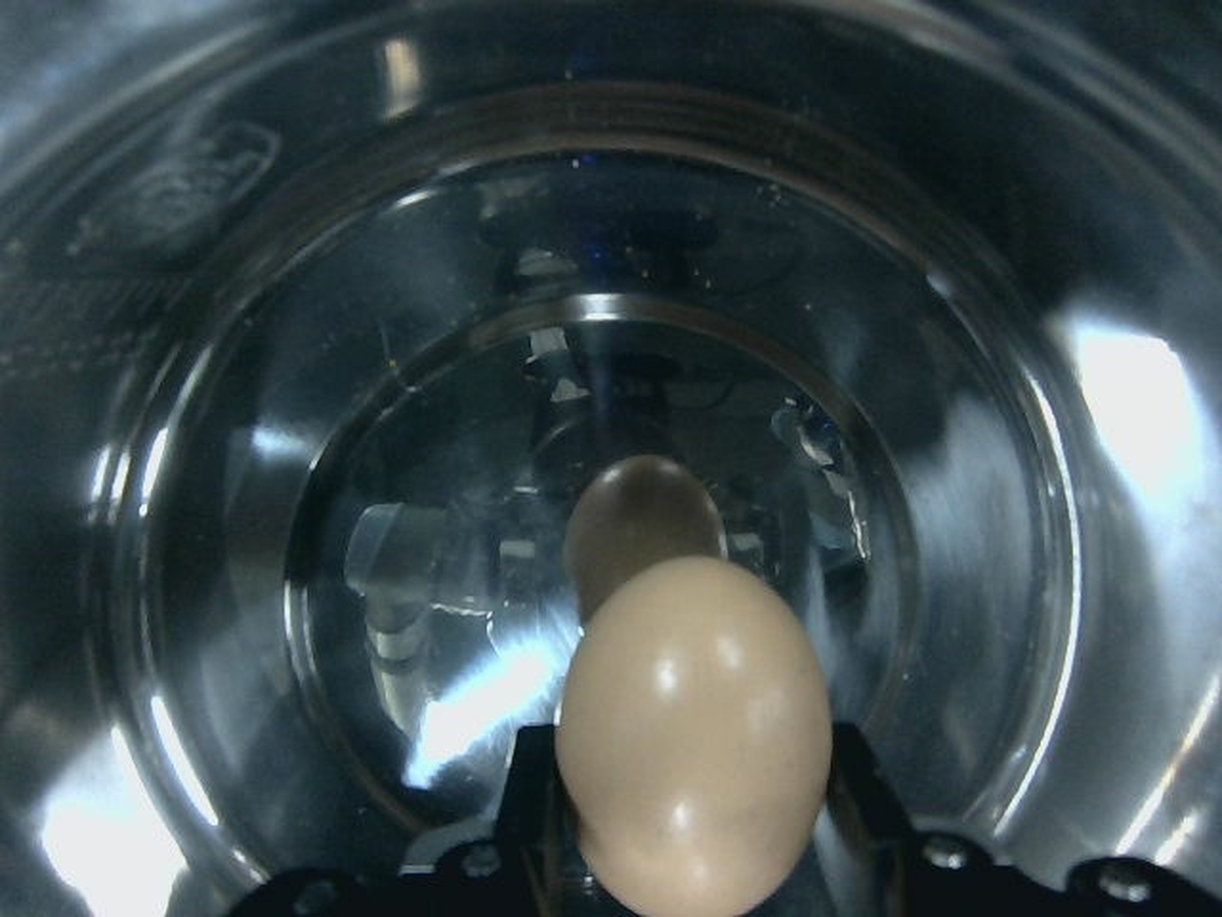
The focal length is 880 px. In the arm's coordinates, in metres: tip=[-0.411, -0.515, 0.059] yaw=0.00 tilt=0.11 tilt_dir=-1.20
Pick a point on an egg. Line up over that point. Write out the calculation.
Egg: at (694, 734)
Where the gripper would land: (684, 778)
Offset right in the picture ~ -0.002 m
Offset up in the picture ~ 0.025 m
Picture right, in the arm's axes = (cos(yaw), sin(yaw)) = (cos(0.00), sin(0.00)) = (1.000, 0.000)
Picture up, in the arm's axes = (-sin(yaw), cos(yaw)) = (0.000, 1.000)
Move = offset right * picture right + offset up * picture up = -0.002 * (1.000, 0.000) + 0.025 * (0.000, 1.000) = (-0.002, 0.025) m
Goal = tip + move = (-0.411, -0.515) + (-0.002, 0.025) = (-0.413, -0.490) m
Distance to move = sqrt((-0.002)**2 + 0.025**2) = 0.025 m
Lined up before moving (within 0.02 m)? 0.025 >= 0.02, so no
